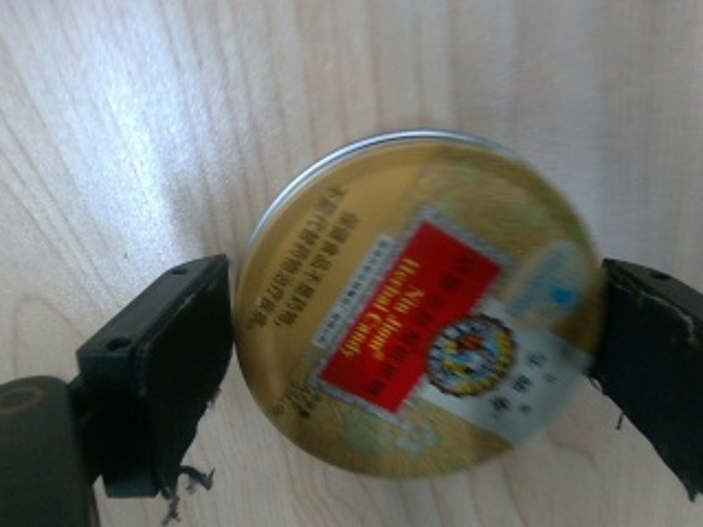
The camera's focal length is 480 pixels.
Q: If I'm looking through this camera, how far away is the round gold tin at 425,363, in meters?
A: 0.092 m
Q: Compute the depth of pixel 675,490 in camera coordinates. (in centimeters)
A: 13.9 cm
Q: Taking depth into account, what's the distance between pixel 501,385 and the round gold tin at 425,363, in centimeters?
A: 1.7 cm
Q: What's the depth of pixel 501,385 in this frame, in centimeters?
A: 9.5 cm
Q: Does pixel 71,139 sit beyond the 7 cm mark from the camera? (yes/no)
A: yes
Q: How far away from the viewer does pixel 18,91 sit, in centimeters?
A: 9.2 cm
